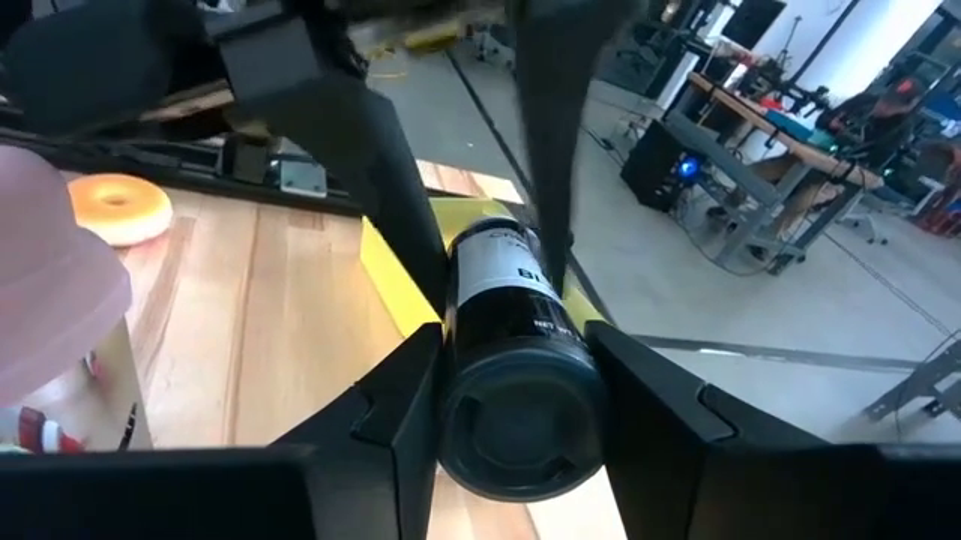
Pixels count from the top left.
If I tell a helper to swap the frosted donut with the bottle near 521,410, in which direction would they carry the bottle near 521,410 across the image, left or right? left
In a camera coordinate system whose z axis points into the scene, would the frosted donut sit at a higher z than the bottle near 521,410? yes
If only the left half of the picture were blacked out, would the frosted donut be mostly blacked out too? yes
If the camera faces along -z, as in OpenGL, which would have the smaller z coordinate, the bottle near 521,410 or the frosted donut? the frosted donut
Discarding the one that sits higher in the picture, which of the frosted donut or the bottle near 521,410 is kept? the bottle
